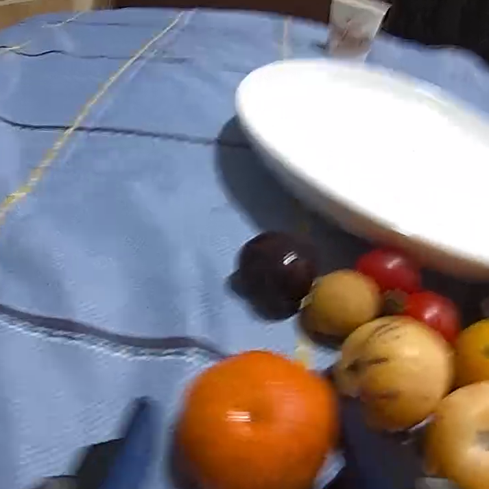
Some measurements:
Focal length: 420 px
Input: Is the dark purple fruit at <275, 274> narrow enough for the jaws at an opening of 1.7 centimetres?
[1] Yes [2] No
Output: 2
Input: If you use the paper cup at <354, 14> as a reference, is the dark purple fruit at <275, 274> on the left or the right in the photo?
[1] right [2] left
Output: 2
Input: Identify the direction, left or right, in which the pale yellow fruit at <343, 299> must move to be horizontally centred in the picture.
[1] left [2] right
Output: 1
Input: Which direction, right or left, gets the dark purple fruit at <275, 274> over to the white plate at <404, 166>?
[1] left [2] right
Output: 2
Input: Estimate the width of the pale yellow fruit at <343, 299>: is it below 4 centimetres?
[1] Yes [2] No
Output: 1
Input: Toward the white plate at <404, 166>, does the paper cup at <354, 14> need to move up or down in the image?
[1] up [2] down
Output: 2
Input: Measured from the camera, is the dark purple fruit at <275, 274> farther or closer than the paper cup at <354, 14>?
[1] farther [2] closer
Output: 2
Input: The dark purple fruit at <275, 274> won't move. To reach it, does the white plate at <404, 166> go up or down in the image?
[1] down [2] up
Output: 1
